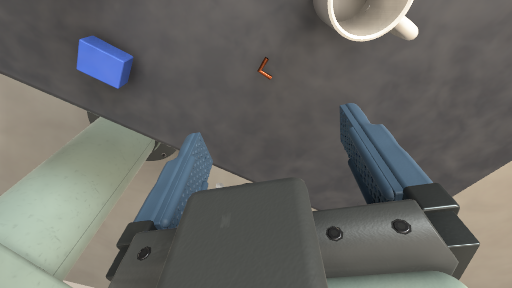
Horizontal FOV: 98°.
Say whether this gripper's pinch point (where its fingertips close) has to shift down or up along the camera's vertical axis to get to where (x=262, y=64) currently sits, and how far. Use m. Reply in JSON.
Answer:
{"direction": "up", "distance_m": 0.093}

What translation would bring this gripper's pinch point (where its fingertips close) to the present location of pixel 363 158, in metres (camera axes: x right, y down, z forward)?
(0.039, 0.012, -0.056)

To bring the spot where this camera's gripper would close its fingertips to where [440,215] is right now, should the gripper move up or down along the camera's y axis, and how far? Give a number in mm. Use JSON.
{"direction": "down", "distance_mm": 29}

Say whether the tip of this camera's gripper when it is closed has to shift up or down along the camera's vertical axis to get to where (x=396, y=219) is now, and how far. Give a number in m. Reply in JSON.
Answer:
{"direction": "down", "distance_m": 0.027}

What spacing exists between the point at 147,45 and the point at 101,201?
0.671 m

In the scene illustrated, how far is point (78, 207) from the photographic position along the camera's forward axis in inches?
25.97

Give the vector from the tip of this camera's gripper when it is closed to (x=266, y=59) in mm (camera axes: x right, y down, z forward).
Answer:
(3, -98, 116)

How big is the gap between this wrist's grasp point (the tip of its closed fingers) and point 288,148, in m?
0.205

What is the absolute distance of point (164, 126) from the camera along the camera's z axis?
0.342 m

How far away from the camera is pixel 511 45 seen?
0.859ft

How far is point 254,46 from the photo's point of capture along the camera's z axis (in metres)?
0.271

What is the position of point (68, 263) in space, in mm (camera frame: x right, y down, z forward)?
(-518, 330, 616)

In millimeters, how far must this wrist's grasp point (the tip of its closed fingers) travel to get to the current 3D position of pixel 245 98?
166

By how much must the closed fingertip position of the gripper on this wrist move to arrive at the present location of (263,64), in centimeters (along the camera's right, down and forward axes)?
(-0.1, -9.3, 12.0)

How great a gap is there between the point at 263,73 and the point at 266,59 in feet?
0.058

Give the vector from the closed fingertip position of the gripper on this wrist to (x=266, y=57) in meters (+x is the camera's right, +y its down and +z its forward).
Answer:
(0.003, -0.102, 0.120)

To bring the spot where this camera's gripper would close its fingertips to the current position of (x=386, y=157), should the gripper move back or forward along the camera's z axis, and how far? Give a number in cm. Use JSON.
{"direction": "back", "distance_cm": 6.3}

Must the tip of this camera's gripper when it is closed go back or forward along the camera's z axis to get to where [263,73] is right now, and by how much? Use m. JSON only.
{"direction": "forward", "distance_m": 0.126}

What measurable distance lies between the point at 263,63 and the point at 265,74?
0.014 m

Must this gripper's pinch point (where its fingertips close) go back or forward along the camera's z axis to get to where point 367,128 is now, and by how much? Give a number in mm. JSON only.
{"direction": "back", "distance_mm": 44}
